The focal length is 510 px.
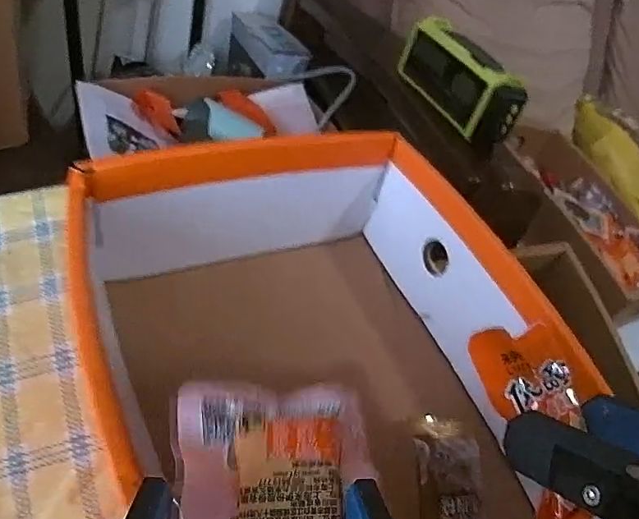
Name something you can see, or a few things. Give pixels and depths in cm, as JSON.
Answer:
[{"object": "orange-rimmed cardboard box", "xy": [474, 277], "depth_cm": 24.7}, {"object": "green radio", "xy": [463, 95], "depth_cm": 51.3}, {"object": "glossy pink plastic snack pouch", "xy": [265, 491], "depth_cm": 11.4}]

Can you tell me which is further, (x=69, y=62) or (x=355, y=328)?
(x=69, y=62)

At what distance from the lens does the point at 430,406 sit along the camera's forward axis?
0.246m

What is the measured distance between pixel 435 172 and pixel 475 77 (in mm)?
294

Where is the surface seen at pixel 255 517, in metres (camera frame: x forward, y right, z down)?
(0.111, -0.015, 0.062)

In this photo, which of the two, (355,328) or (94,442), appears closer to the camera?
(94,442)

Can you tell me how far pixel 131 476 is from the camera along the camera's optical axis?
119mm

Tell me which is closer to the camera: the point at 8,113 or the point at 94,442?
the point at 94,442

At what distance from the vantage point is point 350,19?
2.611ft

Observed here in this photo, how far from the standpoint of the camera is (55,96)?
841mm

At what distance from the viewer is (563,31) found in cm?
88.5

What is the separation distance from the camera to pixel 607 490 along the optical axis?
0.321 ft

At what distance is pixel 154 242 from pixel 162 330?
0.145ft

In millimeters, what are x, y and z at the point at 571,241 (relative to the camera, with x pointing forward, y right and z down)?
(624, 338, -39)

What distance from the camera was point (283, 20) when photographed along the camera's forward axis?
97.4cm

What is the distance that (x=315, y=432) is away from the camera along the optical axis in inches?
4.91

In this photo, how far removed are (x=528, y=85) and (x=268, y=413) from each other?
936 millimetres
